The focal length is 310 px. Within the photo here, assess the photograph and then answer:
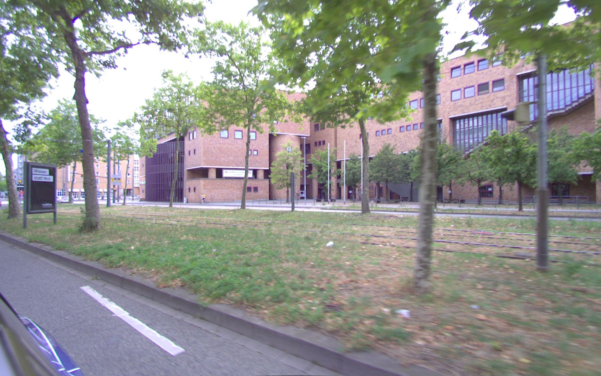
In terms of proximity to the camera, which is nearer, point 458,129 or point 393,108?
point 393,108

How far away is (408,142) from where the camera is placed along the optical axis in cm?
5111

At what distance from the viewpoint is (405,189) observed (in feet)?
162

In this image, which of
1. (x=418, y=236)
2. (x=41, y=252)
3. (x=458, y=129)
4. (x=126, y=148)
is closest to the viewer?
(x=41, y=252)

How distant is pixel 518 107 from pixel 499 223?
8825 mm

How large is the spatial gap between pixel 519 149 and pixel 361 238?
744 inches

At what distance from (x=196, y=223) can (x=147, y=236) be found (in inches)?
221

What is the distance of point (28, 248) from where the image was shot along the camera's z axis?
835 cm

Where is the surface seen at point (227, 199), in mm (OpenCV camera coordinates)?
(-12114, 2115, 55012)

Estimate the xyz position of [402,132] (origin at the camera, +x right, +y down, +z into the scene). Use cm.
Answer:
(1765, -876, 5190)

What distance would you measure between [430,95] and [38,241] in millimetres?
10424

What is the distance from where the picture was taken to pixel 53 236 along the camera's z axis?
30.9 feet

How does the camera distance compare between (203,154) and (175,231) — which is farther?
(203,154)

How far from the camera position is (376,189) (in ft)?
199

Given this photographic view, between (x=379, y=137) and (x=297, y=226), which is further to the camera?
(x=379, y=137)

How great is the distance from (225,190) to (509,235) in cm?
4917

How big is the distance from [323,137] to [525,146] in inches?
1817

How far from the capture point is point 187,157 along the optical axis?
191ft

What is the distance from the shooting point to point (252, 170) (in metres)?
58.1

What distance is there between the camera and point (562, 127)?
3900cm

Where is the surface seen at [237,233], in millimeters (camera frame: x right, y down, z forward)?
(-1878, 1468, 10059)

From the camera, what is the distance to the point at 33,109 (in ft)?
55.7

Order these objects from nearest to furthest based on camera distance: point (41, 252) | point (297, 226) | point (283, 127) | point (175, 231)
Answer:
point (41, 252)
point (175, 231)
point (297, 226)
point (283, 127)
